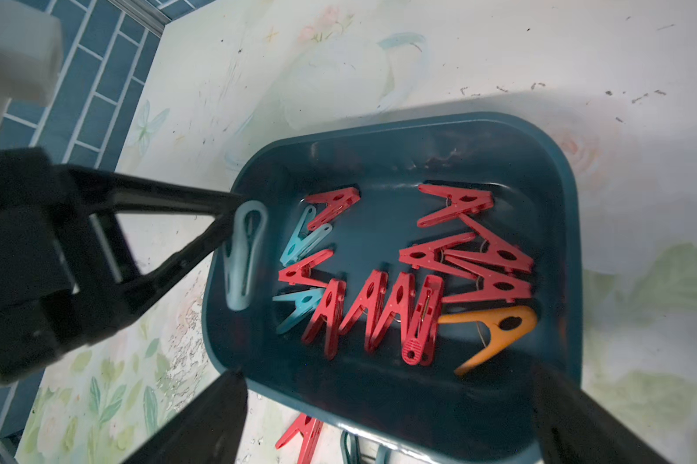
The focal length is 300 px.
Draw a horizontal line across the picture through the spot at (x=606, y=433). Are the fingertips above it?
Yep.
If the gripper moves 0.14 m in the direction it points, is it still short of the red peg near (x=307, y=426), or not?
Nope.
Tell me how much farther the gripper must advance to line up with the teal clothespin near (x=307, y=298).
0.134 m.
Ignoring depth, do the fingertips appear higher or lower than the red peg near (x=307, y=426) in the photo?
Higher.
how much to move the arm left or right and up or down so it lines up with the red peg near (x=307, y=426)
Left 0.056 m, then down 0.148 m.
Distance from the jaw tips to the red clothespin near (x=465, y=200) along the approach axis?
0.138 m.
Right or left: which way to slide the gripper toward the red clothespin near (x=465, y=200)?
Right.
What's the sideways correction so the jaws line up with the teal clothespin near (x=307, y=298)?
Left 0.065 m.
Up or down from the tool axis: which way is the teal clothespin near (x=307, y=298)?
Down.
